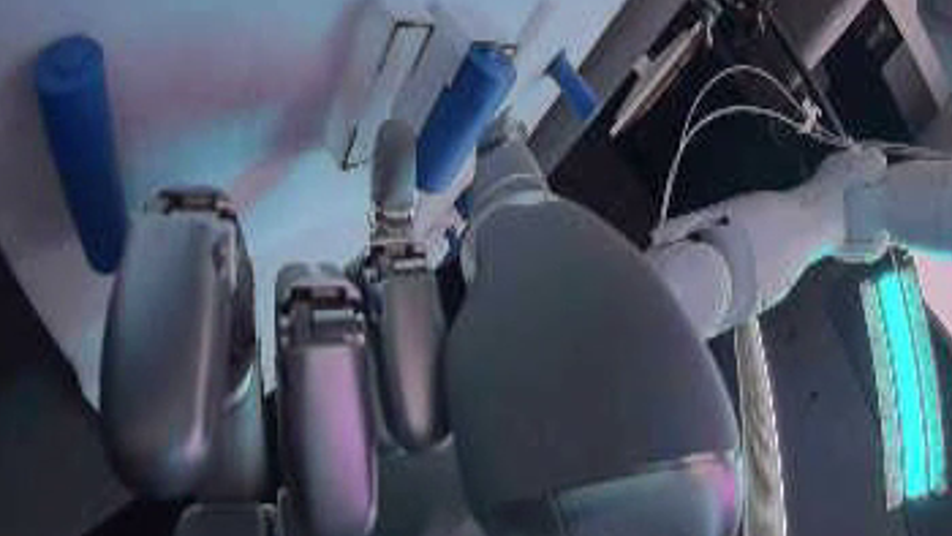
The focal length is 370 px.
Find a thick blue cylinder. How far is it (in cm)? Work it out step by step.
Pixel: (485, 77)
Opposite edges: (437, 105), (481, 132)
Apparent size = sqrt((481 - 437)^2 + (132 - 105)^2) = 52 px
Real size: about 2.0 cm
Distance from the camera = focal length * real size / apparent size = 370 * 2.0 / 52 = 14.2 cm
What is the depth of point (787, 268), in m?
0.313
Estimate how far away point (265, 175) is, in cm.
12.3
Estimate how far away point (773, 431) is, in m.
1.857
